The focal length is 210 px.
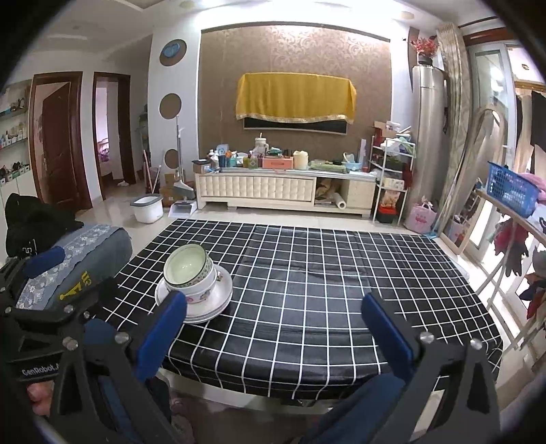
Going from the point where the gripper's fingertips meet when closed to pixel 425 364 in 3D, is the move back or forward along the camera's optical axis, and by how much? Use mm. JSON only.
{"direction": "back", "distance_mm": 77}

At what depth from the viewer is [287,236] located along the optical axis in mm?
734

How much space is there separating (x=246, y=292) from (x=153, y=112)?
97.95 inches

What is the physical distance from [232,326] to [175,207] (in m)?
1.820

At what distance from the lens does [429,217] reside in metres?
1.600

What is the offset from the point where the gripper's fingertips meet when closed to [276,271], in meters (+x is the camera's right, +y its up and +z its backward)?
(0.008, -0.072, -0.438)

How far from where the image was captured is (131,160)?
9.650ft

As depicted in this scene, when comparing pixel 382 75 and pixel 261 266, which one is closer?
pixel 261 266

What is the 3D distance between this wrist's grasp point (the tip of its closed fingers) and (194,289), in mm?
292

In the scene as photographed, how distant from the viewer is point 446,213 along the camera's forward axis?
5.146 feet

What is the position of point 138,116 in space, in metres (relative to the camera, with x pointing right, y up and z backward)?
(-2.352, 2.006, -2.640)

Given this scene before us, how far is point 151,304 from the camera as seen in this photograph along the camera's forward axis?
42.3 cm

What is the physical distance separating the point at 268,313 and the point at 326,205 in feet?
5.383

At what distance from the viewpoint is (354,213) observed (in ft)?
6.573

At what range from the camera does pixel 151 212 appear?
5.484 ft

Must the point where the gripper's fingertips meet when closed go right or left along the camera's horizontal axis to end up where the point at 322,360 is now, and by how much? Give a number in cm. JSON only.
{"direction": "right", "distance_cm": 8.9}

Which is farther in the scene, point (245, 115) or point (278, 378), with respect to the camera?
point (245, 115)

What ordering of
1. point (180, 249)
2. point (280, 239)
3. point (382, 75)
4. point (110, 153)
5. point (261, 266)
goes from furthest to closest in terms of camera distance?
1. point (110, 153)
2. point (382, 75)
3. point (280, 239)
4. point (261, 266)
5. point (180, 249)

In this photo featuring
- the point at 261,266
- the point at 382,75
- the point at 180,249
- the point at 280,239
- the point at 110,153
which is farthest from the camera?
the point at 110,153

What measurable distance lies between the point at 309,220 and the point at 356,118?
1.175 metres

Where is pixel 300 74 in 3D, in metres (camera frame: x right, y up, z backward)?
(0.258, 1.515, -1.582)

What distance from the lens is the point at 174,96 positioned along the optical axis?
5.876ft

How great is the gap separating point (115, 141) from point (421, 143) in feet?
15.480

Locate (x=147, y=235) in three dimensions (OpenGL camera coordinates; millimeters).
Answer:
(-1068, -31, -1546)

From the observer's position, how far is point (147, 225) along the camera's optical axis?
1704 millimetres

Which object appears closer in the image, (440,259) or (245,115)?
(440,259)

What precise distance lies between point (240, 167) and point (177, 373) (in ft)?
5.731
